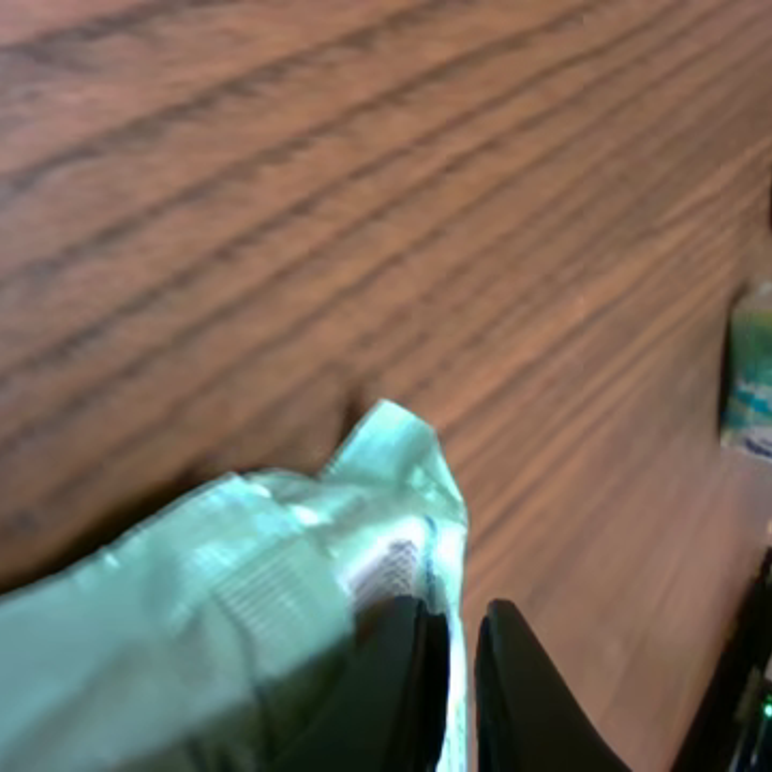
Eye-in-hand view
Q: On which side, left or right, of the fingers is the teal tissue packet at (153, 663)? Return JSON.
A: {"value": "left"}
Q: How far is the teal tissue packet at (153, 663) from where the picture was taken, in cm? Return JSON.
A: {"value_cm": 7}
